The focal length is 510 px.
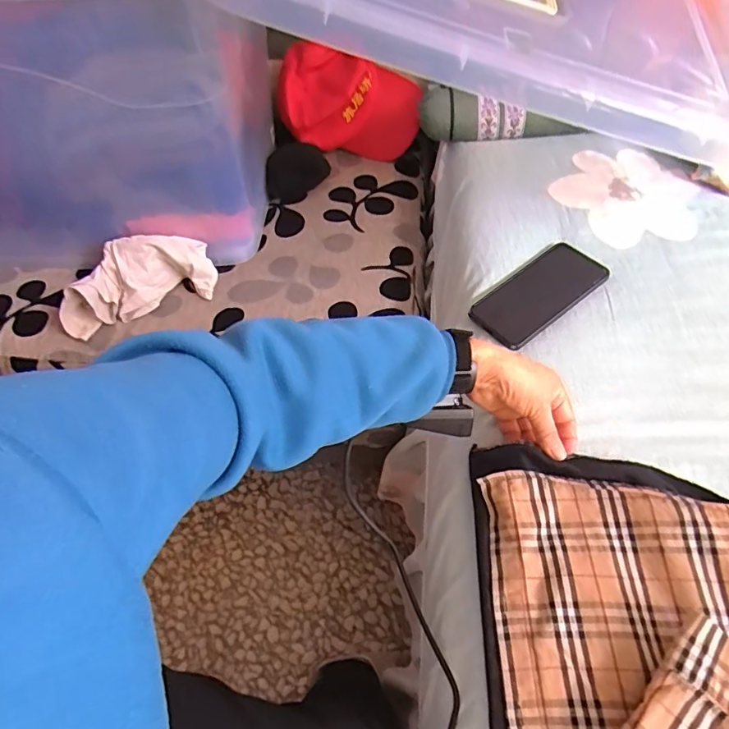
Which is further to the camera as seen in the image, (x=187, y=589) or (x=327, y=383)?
(x=187, y=589)

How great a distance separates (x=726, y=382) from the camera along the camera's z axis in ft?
1.736

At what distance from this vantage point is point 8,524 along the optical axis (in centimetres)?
16.8

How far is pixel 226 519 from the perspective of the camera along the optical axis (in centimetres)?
98.8

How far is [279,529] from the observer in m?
0.973

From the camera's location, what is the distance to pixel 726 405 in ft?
1.695

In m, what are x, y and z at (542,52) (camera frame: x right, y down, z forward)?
(0.177, -0.312, 0.506)

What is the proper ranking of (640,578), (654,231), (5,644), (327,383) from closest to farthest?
(5,644) < (327,383) < (640,578) < (654,231)

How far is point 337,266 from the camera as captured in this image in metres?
0.775

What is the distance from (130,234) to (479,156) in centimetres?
52.7

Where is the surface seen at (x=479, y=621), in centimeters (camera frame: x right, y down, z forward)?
(9.8, 22.1, 43.6)

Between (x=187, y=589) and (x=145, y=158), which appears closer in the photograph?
(x=145, y=158)

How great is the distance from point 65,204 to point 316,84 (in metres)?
0.480

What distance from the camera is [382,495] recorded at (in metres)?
0.789

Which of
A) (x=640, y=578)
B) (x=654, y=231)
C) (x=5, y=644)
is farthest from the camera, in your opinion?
(x=654, y=231)

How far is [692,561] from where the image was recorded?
0.413 meters

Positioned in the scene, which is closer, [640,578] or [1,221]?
[640,578]

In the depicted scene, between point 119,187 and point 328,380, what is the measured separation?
1.832 ft

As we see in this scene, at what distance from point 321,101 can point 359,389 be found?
716 millimetres

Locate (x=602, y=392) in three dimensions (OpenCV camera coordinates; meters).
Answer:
(0.249, 0.030, 0.532)

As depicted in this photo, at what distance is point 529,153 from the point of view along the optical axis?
763 millimetres

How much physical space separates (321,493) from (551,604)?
655 mm

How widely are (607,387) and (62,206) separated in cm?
78.5
